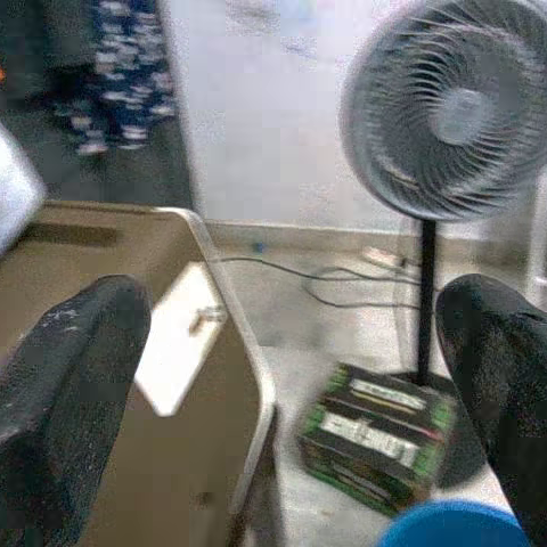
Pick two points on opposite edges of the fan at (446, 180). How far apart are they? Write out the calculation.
True size ≈ 21.6 cm
Endpoints: (343, 137), (505, 206)
Size in the image = √((505 − 343)² + (206 − 137)²) = 176 px
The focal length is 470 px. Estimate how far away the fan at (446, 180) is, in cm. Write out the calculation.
Distance = focal length × true size / size in the image = 470 × 21.6 / 176 = 57.7 cm
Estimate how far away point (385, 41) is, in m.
0.52
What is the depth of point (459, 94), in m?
0.53
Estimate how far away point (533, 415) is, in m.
0.07
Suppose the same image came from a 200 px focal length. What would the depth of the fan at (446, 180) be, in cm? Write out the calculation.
Distance = focal length × true size / size in the image = 200 × 21.6 / 176 = 24.5 cm
